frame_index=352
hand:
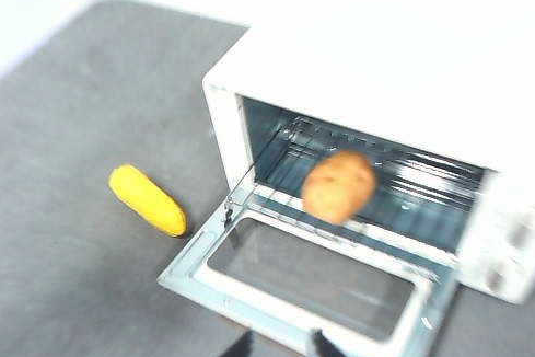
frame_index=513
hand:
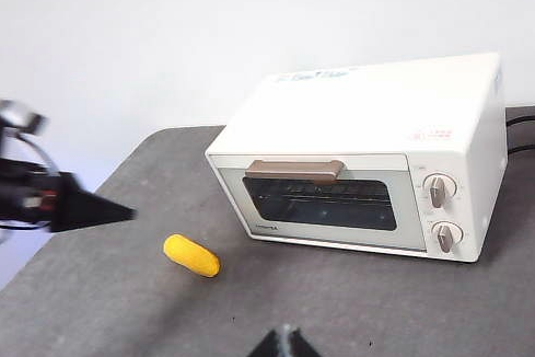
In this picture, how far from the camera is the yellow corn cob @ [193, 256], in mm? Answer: 803 mm
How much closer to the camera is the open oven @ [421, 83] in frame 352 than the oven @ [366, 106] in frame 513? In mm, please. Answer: 188 mm
